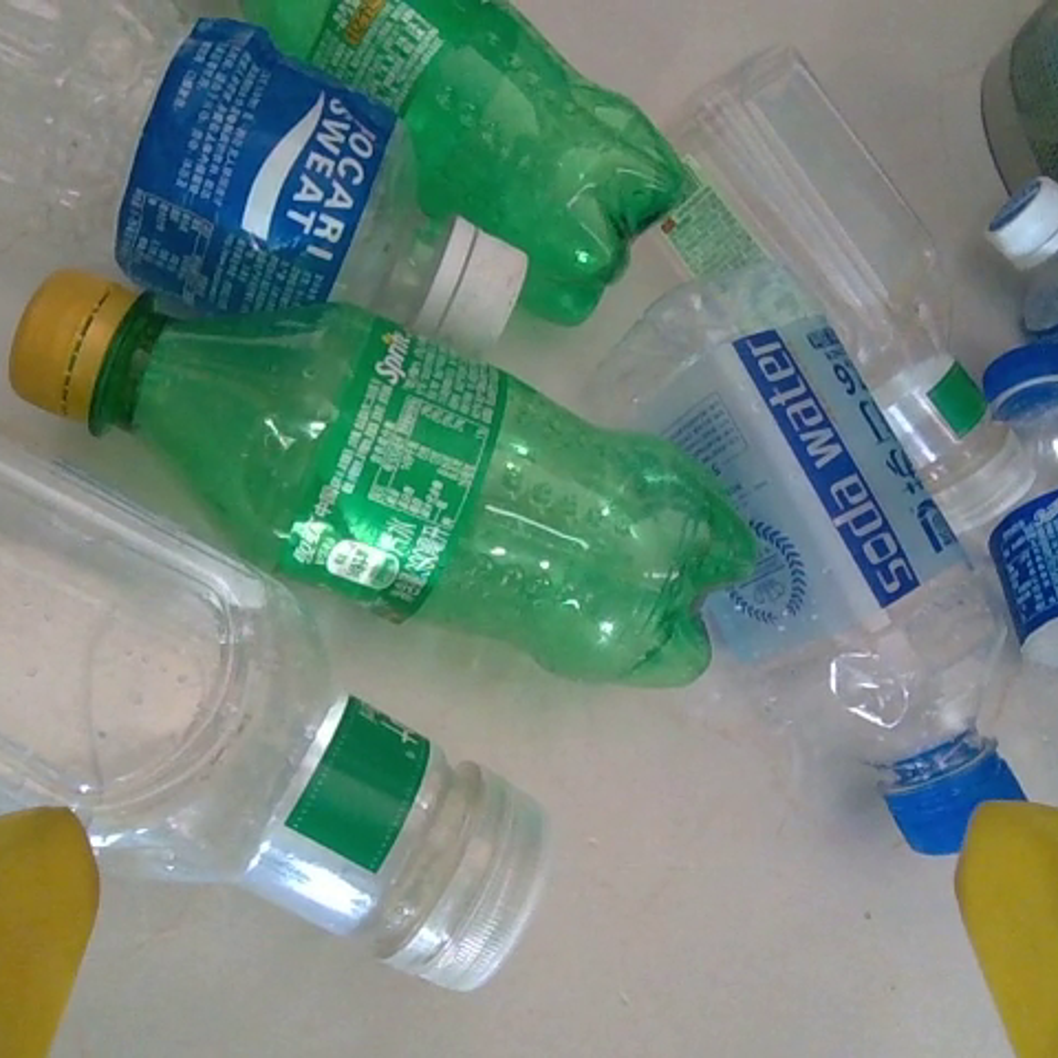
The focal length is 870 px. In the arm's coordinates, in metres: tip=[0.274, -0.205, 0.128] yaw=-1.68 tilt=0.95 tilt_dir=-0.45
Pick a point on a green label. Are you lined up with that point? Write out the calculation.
Green label: pixel (355, 805)
Going straight down, the gripper lands at: (364, 876)
Offset right in the picture: about -0.002 m
Offset up in the picture: about 0.011 m
Picture right, in the arm's axes = (cos(yaw), sin(yaw)) = (cos(-1.68), sin(-1.68)) = (-0.109, -0.994)
Picture up, in the arm's axes = (-sin(yaw), cos(yaw)) = (0.994, -0.109)
Move = offset right * picture right + offset up * picture up = -0.002 * (-0.109, -0.994) + 0.011 * (0.994, -0.109) = (0.011, 0.001) m
Goal = tip + move = (0.274, -0.205) + (0.011, 0.001) = (0.285, -0.204) m
Distance to move = sqrt(0.011^2 + 0.001^2) = 0.011 m
Lined up (within 0.02 m)? 0.011 < 0.02, so yes
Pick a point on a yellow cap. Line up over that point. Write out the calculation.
Yellow cap: pixel (65, 347)
Going straight down, the gripper lands at: (364, 876)
Offset right in the picture: about -0.064 m
Offset up in the picture: about 0.094 m
Picture right, in the arm's axes = (cos(yaw), sin(yaw)) = (cos(-1.68), sin(-1.68)) = (-0.109, -0.994)
Picture up, in the arm's axes = (-sin(yaw), cos(yaw)) = (0.994, -0.109)
Move = offset right * picture right + offset up * picture up = -0.064 * (-0.109, -0.994) + 0.094 * (0.994, -0.109) = (0.100, 0.053) m
Goal = tip + move = (0.274, -0.205) + (0.100, 0.053) = (0.374, -0.152) m
Distance to move = sqrt(0.100^2 + 0.053^2) = 0.113 m
Lined up before the move (within 0.02 m)? 0.113 >= 0.02, so no
